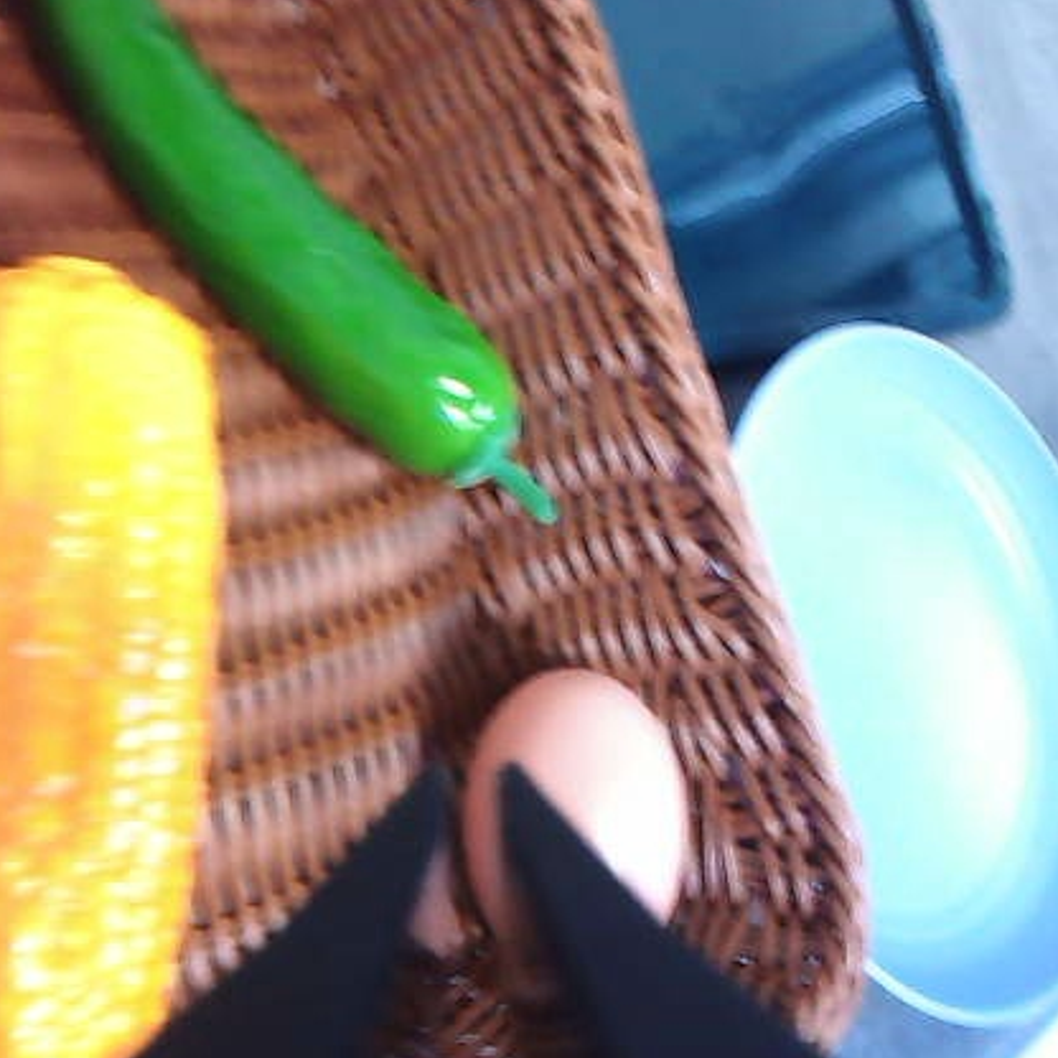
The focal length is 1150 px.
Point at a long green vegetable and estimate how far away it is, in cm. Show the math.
Location: (306, 275)
Edges: (207, 281), (314, 184)
Apparent span = √((314 - 207)² + (281 - 184)²) = 144 px
Physical span ≈ 2.9 cm
Depth = focal length · physical span / apparent span = 1150 · 2.9 / 144 = 23.2 cm
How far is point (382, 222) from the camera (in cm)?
27.0
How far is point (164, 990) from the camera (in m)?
0.165
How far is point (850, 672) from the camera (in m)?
0.350
